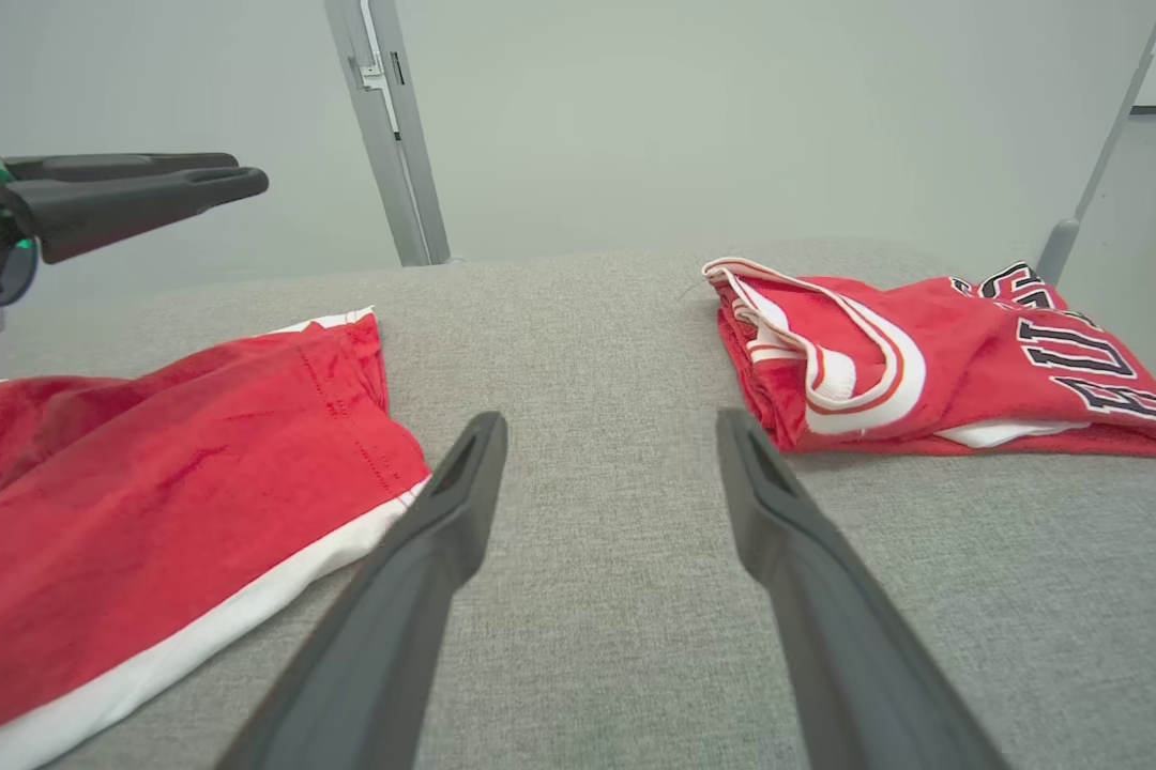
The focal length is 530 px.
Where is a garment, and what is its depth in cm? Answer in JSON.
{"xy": [945, 365], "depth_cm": 23.4}
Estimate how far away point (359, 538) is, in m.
0.20
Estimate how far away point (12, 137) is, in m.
0.64
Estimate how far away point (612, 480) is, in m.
0.23
